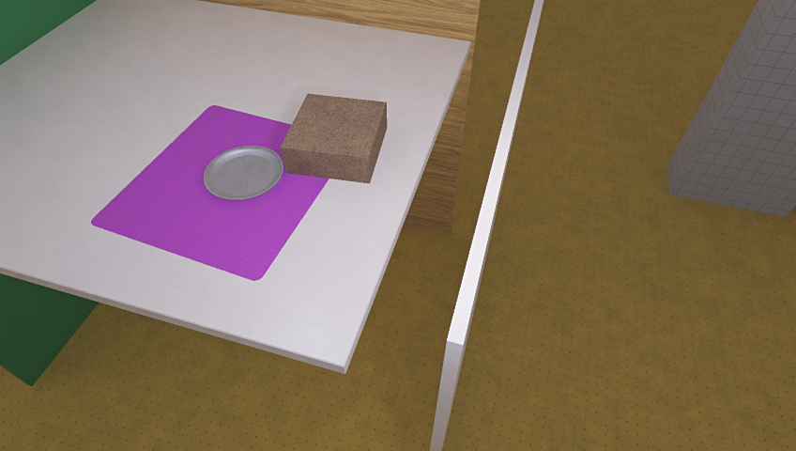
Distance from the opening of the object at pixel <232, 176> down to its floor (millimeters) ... 10 millimetres
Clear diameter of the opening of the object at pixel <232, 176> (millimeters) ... 158 millimetres
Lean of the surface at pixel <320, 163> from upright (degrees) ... 0 deg
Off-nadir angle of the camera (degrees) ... 40 deg
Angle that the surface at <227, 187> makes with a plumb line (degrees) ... 90 deg
